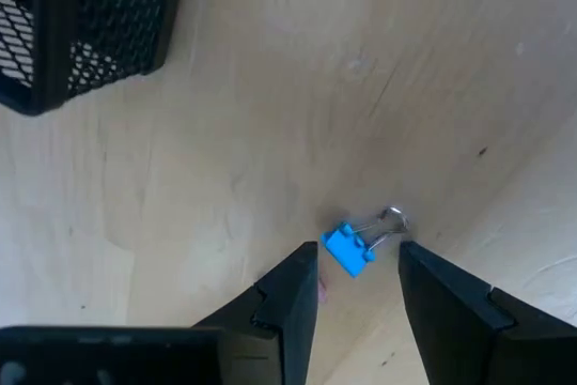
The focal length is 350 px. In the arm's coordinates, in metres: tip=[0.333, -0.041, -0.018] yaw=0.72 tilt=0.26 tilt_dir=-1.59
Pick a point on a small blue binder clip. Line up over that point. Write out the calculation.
Small blue binder clip: pixel (348, 249)
Spot straight below the gripper: (352, 256)
Offset right in the image ≈ 0.000 m
Offset up in the image ≈ 0.007 m
Image right, in the arm's axes = (cos(yaw), sin(yaw)) = (cos(0.72), sin(0.72)) = (0.752, 0.659)
Image up, in the arm's axes = (-sin(yaw), cos(yaw)) = (-0.659, 0.752)
Move = offset right × image right + offset up × image up = 0.000 × (0.752, 0.659) + 0.007 × (-0.659, 0.752) = (-0.005, 0.005) m
New position = tip + move = (0.333, -0.041) + (-0.005, 0.005) = (0.328, -0.036) m
Length of the move = √((-0.005)² + 0.005²) = 0.007 m
Lined up before moving (within 0.02 m)? 0.007 < 0.02, so yes
